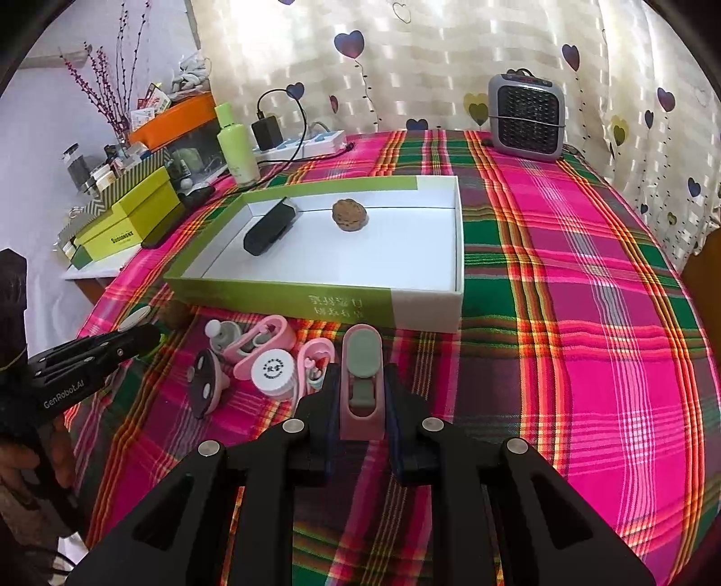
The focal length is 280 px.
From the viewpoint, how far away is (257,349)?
15.9 cm

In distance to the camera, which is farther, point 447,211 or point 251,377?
point 447,211

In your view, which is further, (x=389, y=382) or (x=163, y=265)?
(x=163, y=265)

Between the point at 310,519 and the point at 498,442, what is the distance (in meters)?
0.099

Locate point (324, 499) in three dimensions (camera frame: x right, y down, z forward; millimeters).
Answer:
(-16, 95, 109)

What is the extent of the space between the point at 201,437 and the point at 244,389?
0.146 ft

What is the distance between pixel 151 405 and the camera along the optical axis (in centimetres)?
16.0

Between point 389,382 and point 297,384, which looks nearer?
point 389,382

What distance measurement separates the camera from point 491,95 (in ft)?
0.924

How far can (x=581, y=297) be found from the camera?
5.95 inches

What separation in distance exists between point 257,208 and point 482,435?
1.034ft

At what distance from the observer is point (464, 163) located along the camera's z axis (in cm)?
32.6

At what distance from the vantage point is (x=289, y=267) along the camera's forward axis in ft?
0.755

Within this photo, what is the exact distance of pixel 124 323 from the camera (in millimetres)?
155

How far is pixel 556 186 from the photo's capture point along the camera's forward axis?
258mm

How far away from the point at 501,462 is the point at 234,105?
0.785m

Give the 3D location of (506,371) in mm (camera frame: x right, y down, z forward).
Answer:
(81, 38, 135)
